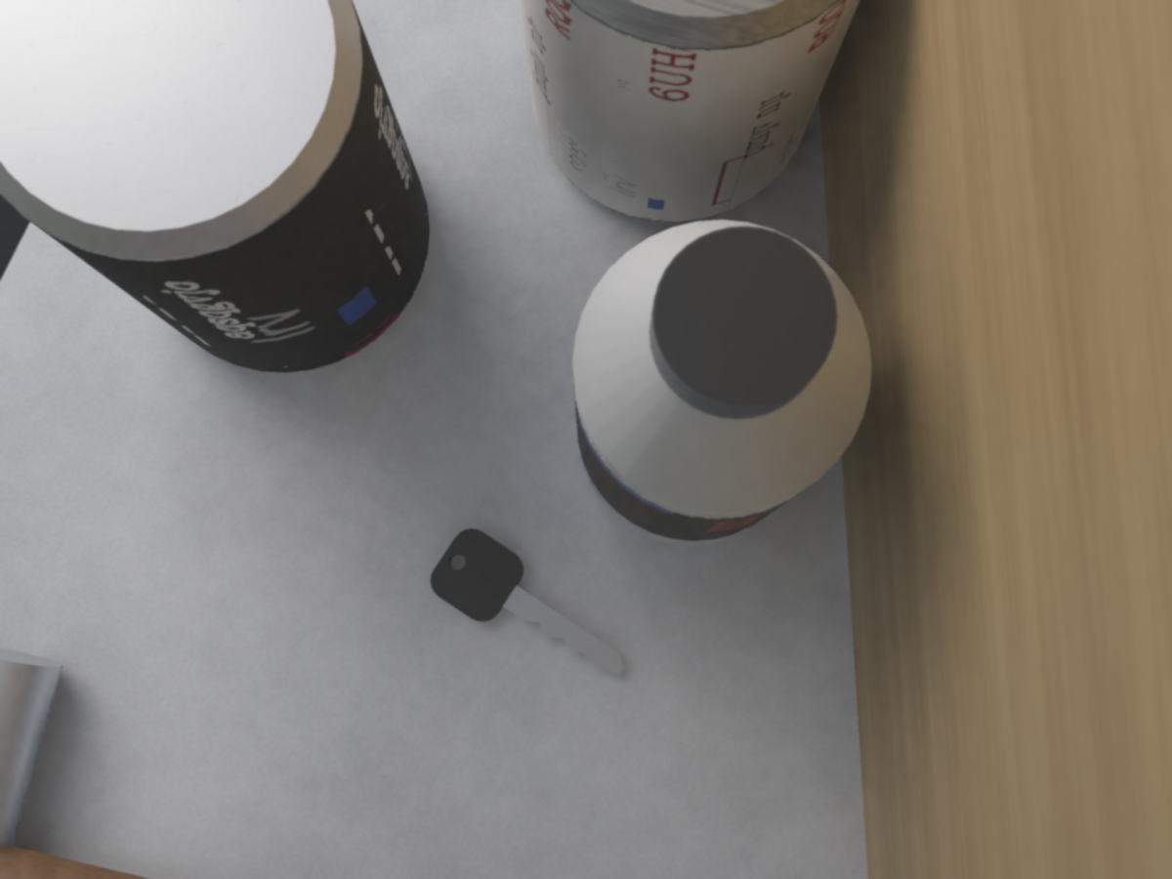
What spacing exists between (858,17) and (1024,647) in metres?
0.162

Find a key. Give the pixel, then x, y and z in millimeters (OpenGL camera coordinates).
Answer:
[500, 590], at (-21, -38, -328)

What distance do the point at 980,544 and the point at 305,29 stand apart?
0.149 m

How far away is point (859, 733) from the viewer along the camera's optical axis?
1.062 feet

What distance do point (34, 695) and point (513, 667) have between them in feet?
0.372

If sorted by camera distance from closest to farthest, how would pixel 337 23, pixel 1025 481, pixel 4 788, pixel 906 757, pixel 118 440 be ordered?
pixel 1025 481 < pixel 337 23 < pixel 906 757 < pixel 4 788 < pixel 118 440

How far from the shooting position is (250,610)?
0.330 meters

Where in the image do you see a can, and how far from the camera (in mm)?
[218,167], 233 mm

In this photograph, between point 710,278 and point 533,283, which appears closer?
point 710,278

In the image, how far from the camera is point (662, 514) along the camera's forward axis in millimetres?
269

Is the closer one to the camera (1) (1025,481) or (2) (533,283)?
(1) (1025,481)

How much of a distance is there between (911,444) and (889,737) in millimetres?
71

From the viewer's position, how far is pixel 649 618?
330 mm

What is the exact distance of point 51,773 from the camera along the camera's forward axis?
32.5 cm

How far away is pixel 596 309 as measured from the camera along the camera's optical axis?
24.8 centimetres

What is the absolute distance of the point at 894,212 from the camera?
27.1cm

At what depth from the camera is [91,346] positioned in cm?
34.1

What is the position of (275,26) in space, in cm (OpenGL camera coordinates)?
(-5.6, 7.5, -23.7)

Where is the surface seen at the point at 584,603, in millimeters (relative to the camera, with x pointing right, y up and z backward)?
(0, -41, -330)
